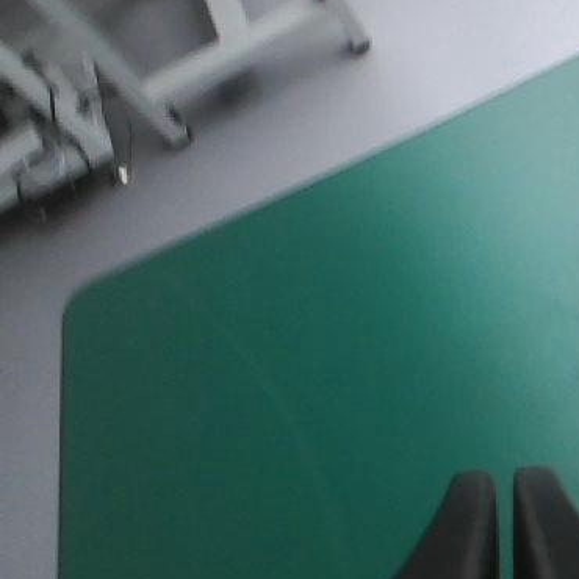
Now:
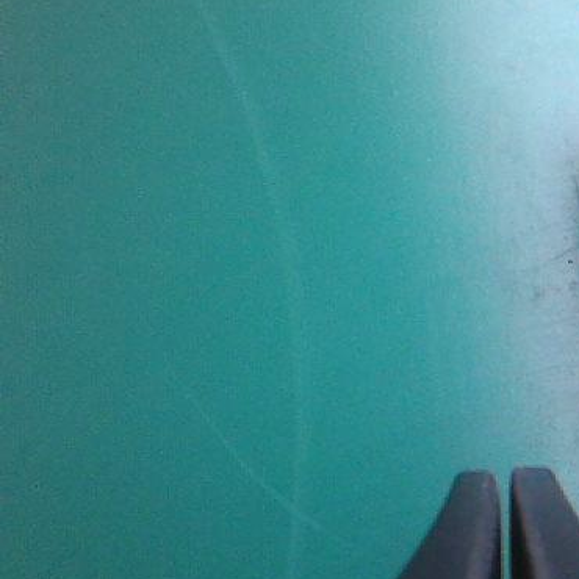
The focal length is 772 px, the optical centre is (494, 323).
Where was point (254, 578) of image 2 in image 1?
out of view
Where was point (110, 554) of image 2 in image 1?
out of view
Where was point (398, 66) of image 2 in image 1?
[390, 374]
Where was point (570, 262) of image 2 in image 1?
hidden
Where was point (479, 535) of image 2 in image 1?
on the gripper
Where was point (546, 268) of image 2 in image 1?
hidden
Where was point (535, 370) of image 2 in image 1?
out of view
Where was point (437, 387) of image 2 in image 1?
out of view
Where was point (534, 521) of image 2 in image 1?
on the gripper
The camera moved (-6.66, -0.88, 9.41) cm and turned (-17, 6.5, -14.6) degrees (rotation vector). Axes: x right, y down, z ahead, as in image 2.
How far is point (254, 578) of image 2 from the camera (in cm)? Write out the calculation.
In image 1: out of view, so can't triangulate
Depth ~ 35.3 cm
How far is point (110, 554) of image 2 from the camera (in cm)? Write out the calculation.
In image 1: out of view, so can't triangulate
Depth ~ 36.1 cm
